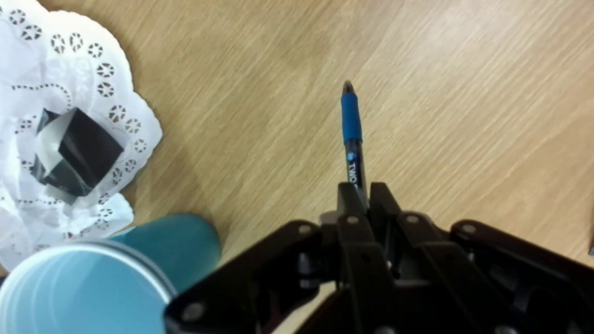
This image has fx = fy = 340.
Query: Which is farther from the spot the photo was taken from, the point at (234,120) or the cup?
Result: The point at (234,120) is the more distant one.
